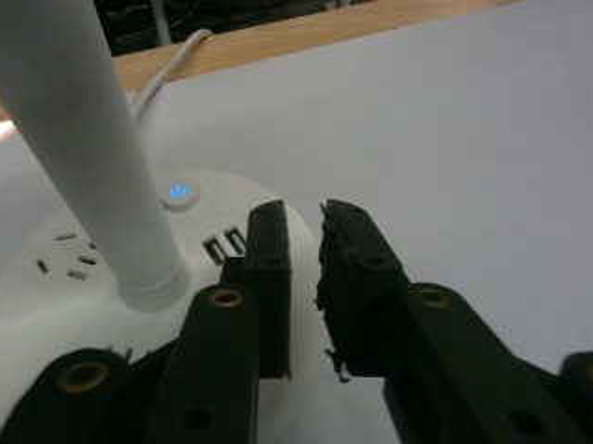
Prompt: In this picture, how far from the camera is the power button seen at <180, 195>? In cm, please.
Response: Around 15.8 cm.

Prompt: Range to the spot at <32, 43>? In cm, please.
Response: Around 6.3 cm.

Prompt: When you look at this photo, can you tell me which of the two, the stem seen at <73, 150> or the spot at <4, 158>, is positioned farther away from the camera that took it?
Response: The spot at <4, 158>.

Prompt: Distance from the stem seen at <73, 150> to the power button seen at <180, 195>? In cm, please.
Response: Around 7.8 cm.

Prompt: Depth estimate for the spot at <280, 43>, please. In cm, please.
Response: Around 33.3 cm.

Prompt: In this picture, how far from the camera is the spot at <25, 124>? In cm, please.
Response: Around 7.5 cm.

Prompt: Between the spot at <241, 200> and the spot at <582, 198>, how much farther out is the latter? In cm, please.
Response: Around 4.3 cm.

